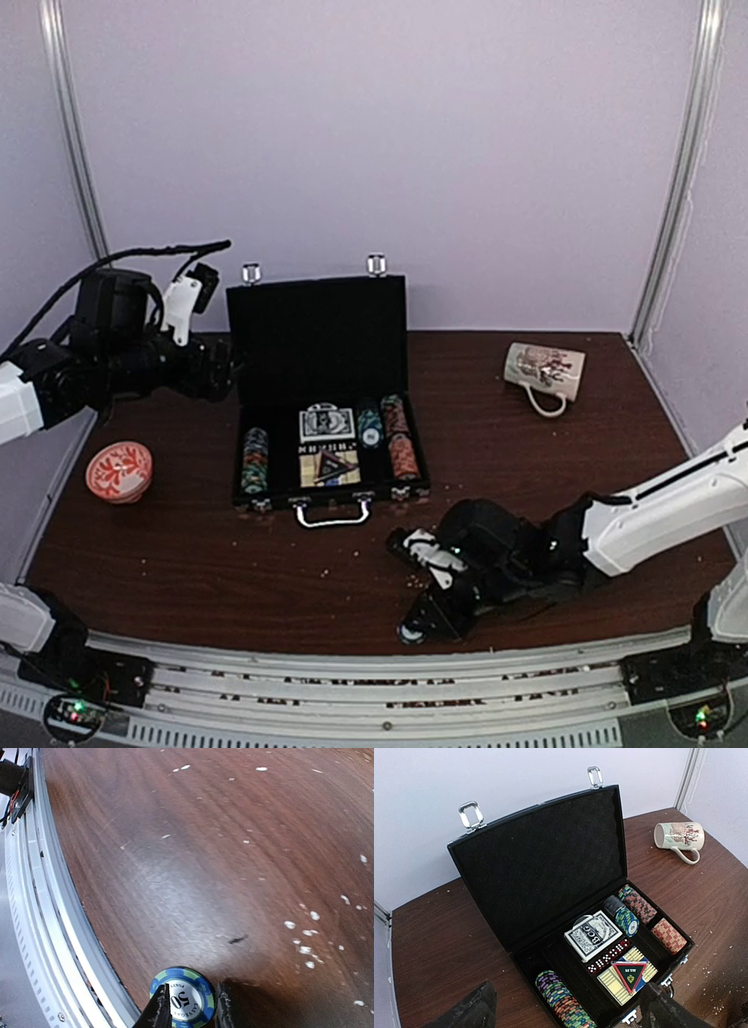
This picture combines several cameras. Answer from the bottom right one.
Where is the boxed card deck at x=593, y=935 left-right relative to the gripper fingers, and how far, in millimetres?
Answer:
Right 46 millimetres.
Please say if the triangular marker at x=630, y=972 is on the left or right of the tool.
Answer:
Right.
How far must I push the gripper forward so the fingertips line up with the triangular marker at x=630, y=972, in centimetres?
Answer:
Approx. 15.9 centimetres.
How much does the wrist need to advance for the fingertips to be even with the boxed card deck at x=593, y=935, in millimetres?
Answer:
Approx. 222 millimetres.
